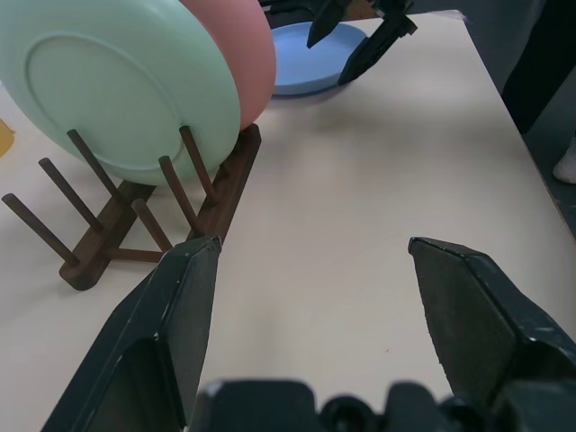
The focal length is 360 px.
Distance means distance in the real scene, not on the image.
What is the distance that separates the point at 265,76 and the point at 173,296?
25.8 cm

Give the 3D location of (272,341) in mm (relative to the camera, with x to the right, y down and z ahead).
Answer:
(-10, 79, 228)

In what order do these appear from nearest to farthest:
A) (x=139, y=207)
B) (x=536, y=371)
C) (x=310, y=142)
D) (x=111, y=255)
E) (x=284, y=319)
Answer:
(x=536, y=371), (x=139, y=207), (x=284, y=319), (x=111, y=255), (x=310, y=142)

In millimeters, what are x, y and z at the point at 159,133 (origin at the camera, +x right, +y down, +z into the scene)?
(-92, -61, 253)

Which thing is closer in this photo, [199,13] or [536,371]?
[536,371]

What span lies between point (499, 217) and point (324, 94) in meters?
0.242

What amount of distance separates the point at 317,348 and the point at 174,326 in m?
0.173

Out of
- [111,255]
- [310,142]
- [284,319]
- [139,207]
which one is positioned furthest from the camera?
[310,142]

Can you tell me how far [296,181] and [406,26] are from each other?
0.580ft

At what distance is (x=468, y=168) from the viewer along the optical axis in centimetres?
30.8

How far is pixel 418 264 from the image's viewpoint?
4.00 inches

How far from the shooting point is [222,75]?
0.225 meters

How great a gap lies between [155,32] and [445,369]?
0.216 meters

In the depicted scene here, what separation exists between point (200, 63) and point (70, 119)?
115mm

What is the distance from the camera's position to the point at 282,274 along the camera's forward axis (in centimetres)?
26.1

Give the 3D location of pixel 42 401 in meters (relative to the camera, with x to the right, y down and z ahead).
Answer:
(-0.158, 0.118, 0.225)

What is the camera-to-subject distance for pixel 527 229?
0.259 meters

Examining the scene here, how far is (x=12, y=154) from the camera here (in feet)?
1.440

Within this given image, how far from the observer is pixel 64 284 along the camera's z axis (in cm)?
28.6

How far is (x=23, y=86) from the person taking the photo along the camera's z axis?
23.7 centimetres

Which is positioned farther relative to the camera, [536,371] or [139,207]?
[139,207]

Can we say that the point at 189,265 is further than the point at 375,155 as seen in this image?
No

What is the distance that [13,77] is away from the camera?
0.766 feet
